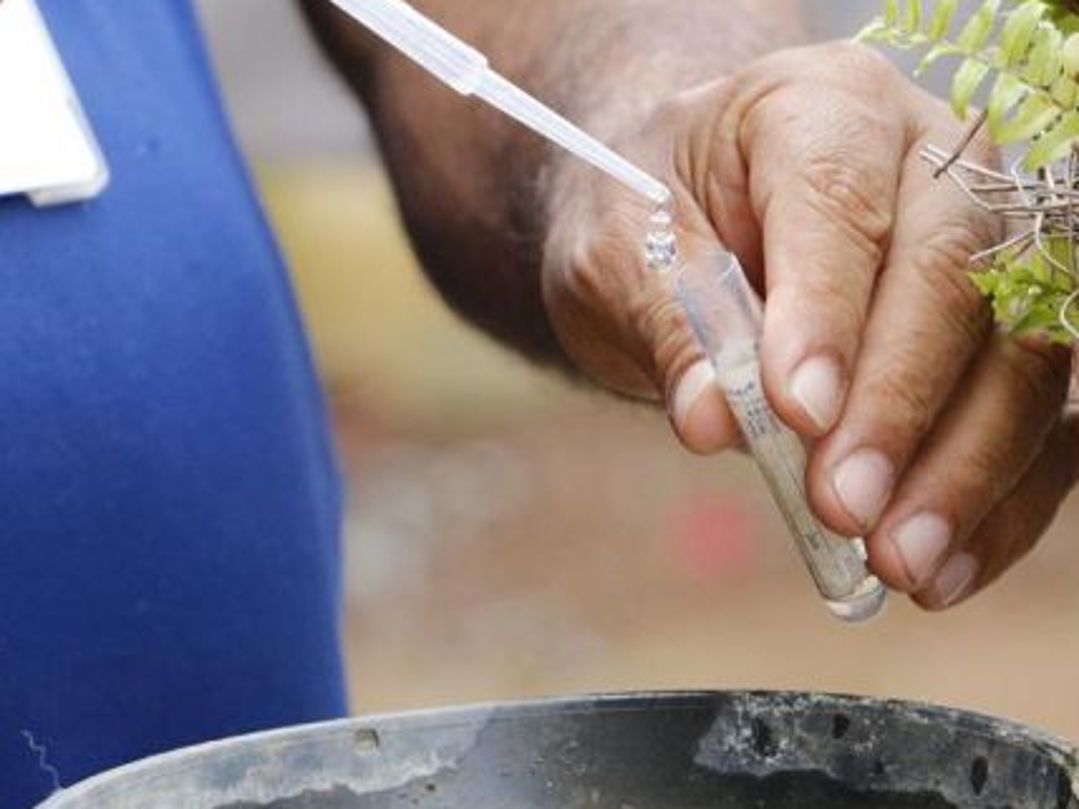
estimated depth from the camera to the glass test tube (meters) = 0.678
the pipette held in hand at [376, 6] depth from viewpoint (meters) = 0.653
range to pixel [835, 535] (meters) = 0.678
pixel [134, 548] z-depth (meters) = 0.802
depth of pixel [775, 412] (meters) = 0.664
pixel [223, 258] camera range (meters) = 0.835
